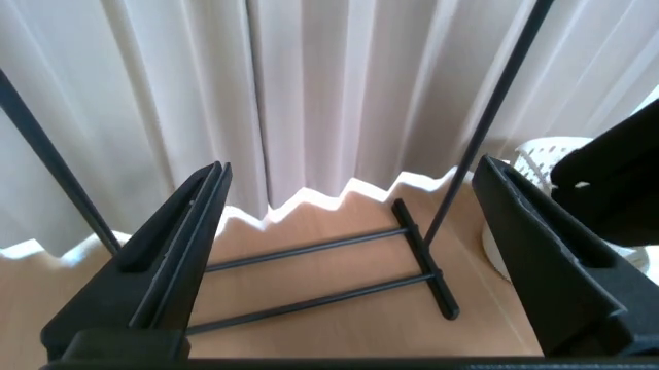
What's the distance to point x=318, y=19 from the camera position? -> 721 millimeters.
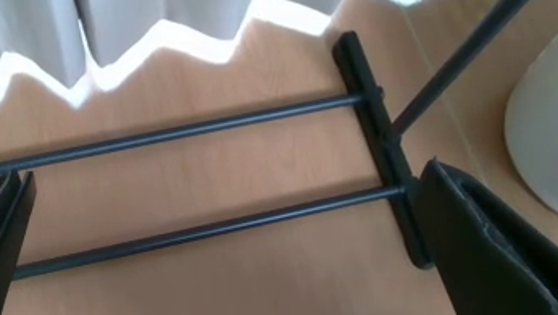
What's the distance to point x=333, y=249 from the camera position? -> 818 millimeters.
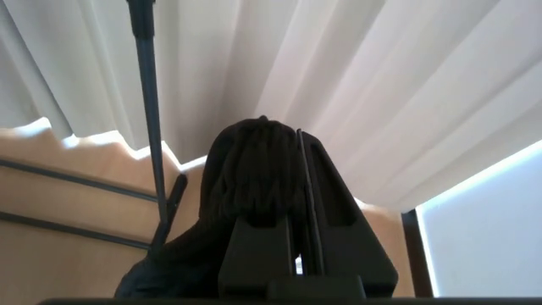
What's the distance to point x=108, y=232 from the camera position? -> 885 millimeters.
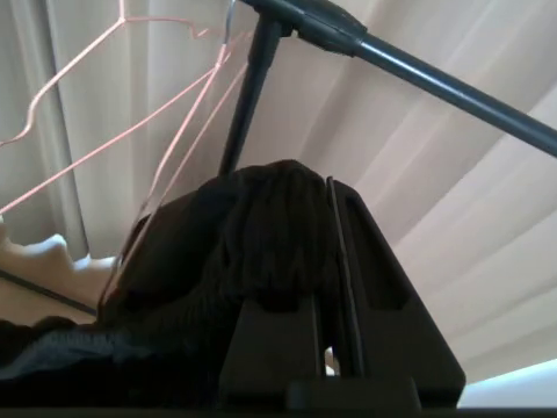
What's the distance to point x=0, y=311 from the camera position? -> 1177 millimeters.
